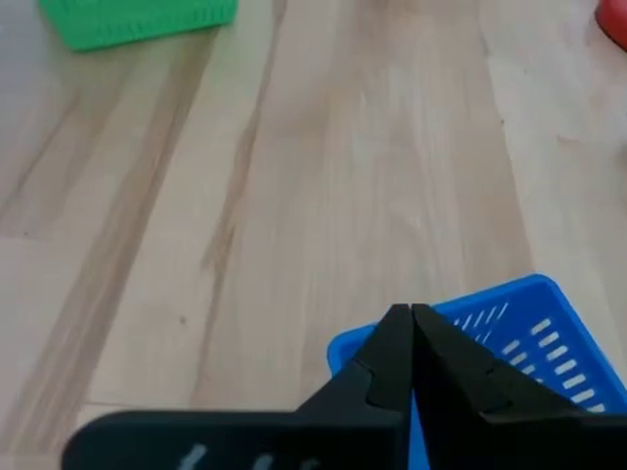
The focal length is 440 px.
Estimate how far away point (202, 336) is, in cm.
21.7
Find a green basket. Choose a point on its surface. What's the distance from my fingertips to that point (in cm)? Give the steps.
Where the fingertips would meet: pixel (410, 321), depth: about 10.9 cm
Green basket: pixel (95, 25), depth: about 29.5 cm
Ahead = object depth - fingertip depth = 29.5 - 10.9 = 18.6 cm
Right of the fingertips: about -19.6 cm
Down from the fingertips: about -16.9 cm
Total distance = sqrt(ahead^2 + right^2 + down^2) = sqrt(18.6^2 + (-19.6)^2 + (-16.9)^2) = 31.9 cm
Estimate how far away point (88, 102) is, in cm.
28.6
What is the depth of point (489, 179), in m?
0.32
